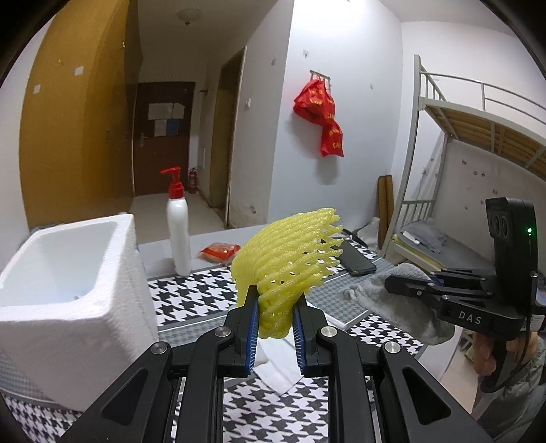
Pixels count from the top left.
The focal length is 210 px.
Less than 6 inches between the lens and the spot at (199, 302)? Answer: no
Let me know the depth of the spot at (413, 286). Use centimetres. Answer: About 16.1 centimetres from the camera.
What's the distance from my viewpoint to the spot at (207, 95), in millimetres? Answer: 2612 millimetres from the camera.
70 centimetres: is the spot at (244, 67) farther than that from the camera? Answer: yes
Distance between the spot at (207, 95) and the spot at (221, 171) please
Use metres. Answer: 1.346 metres
